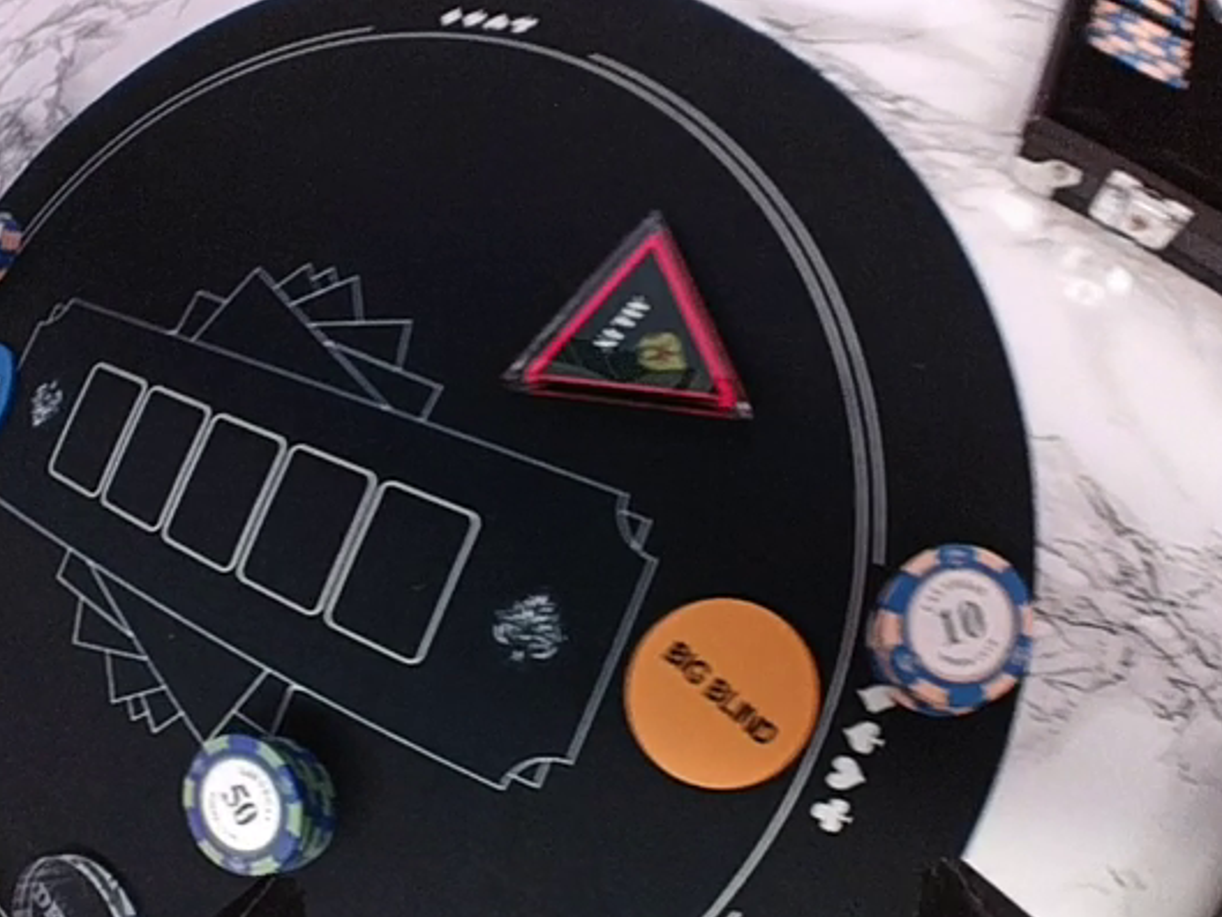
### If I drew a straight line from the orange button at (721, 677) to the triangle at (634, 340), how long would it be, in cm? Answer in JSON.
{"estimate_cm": 9.6}

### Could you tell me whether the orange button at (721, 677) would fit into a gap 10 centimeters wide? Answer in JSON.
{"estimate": true}

